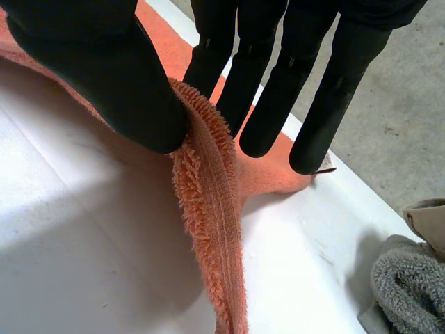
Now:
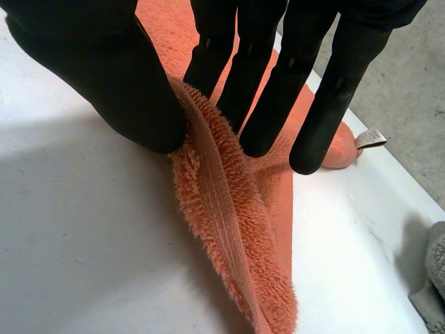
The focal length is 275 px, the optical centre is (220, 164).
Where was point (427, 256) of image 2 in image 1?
[370, 276]
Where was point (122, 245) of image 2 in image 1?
[56, 316]
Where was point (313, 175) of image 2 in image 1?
[265, 207]
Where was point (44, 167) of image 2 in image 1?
out of view
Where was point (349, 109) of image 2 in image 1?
hidden
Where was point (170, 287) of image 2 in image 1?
out of view
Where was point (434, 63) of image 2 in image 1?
[378, 86]
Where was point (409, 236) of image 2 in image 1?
[363, 253]
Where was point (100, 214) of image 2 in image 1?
[34, 287]
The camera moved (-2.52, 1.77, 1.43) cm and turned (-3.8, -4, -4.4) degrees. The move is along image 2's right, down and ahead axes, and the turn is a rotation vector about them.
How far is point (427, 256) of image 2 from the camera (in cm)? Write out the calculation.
Same point in image 1: (370, 276)
Lens distortion: small
Without the rotation = (370, 276) rotated by (3.8, 4, 4.4) degrees = (383, 271)
Disparity in x = 383 − 427 = -44 px
Pixels from centre = 383 − 220 = 163 px
Depth = (focal length × move right − pixels from centre × move ahead) ÷ disparity = (275 × (-2.52) − 163 × 1.43) ÷ (-44) = (-693 − 233.09) ÷ (-44) = -926.09 ÷ (-44) = 21.0 cm
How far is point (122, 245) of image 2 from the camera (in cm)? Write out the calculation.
Same point in image 1: (56, 316)
Lens distortion: small
Without the rotation = (56, 316) rotated by (3.8, 4, 4.4) degrees = (76, 277)
Disparity in x = 76 − 122 = -46 px
Pixels from centre = 76 − 220 = -144 px
Depth = (focal length × move right − pixels from centre × move ahead) ÷ disparity = (275 × (-2.52) − (-144) × 1.43) ÷ (-46) = (-693 − (-205.92)) ÷ (-46) = -487.08 ÷ (-46) = 10.6 cm
